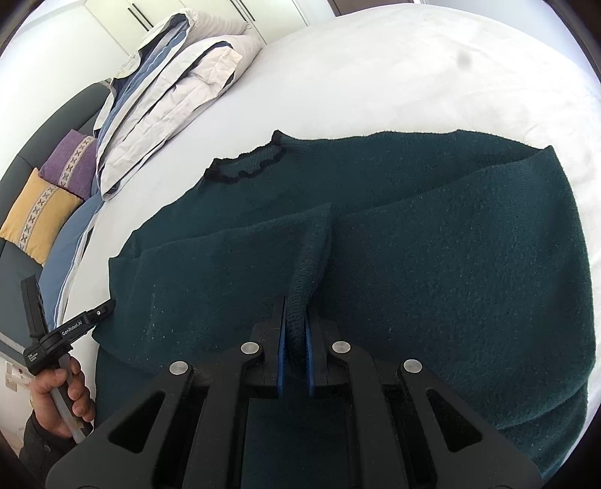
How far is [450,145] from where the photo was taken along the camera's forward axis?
0.438 feet

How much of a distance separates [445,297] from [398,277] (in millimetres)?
29

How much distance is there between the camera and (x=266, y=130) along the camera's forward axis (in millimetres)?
261

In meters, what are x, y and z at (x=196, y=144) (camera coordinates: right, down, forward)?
(-0.182, -0.189, 0.370)

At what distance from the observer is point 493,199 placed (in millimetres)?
101

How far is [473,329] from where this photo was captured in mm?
85

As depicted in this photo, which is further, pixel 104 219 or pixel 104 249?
pixel 104 219

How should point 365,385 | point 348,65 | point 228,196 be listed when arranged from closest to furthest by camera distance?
point 365,385 < point 228,196 < point 348,65

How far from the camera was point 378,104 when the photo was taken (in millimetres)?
192

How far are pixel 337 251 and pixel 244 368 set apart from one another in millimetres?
92

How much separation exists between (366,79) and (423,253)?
0.25 m

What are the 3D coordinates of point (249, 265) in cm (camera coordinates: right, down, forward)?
(-3.3, 1.2, 16.4)

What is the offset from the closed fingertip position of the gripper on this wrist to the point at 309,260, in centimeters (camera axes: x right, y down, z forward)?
(0.6, -3.0, 0.6)

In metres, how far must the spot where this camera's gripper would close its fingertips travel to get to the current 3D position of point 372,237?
0.06

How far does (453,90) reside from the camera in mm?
157

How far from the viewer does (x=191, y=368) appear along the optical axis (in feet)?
0.22

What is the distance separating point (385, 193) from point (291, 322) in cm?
10.5

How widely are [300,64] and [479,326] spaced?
51.9 centimetres

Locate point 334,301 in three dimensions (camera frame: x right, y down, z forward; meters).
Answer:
(0.021, 0.030, 0.128)

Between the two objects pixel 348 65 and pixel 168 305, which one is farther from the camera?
pixel 348 65

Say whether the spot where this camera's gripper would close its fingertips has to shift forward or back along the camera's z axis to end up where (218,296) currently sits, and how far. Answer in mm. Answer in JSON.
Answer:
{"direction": "forward", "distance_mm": 34}

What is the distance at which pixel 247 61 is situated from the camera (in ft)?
1.71

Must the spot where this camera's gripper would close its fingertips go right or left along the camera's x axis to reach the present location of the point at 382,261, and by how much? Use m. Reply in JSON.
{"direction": "right", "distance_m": 0.047}

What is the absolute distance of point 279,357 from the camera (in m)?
0.08

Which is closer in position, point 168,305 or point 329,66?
point 168,305

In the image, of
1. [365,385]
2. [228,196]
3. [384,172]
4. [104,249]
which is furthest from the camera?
[104,249]

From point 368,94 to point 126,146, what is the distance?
2.345 feet
